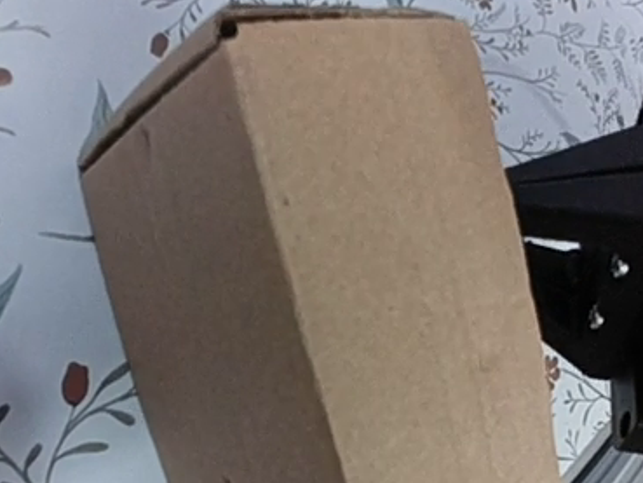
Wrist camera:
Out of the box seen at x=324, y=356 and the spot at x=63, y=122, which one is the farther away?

The spot at x=63, y=122

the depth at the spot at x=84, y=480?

About 141 millimetres

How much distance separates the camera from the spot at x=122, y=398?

About 151 millimetres

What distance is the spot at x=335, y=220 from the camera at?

About 81 millimetres

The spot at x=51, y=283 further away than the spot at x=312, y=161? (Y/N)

Y

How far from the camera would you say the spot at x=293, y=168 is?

About 79 millimetres

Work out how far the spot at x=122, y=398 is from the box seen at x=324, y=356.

About 95 millimetres

